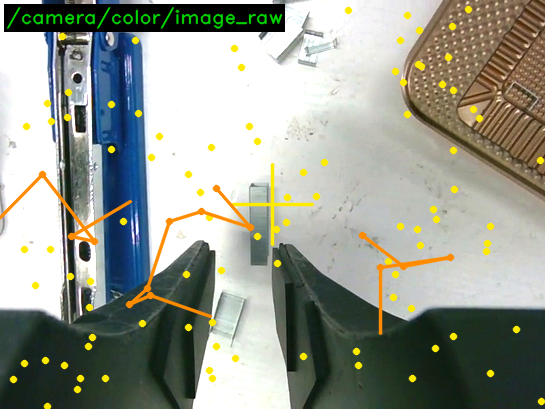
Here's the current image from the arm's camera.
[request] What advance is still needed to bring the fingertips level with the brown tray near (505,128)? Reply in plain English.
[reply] To be level with the brown tray near (505,128), the gripper must still advance 1.5 inches.
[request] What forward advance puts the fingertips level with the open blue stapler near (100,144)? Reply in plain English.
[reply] The approach-axis offset between the TCP and the open blue stapler near (100,144) is 1.3 inches.
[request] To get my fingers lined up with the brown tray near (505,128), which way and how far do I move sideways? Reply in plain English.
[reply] With respect to the gripper tips, the lateral displacement of the brown tray near (505,128) is 4.2 inches to the right.
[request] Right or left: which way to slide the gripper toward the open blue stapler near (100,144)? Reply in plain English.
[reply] Compared with the jaws, the open blue stapler near (100,144) is off to the left.
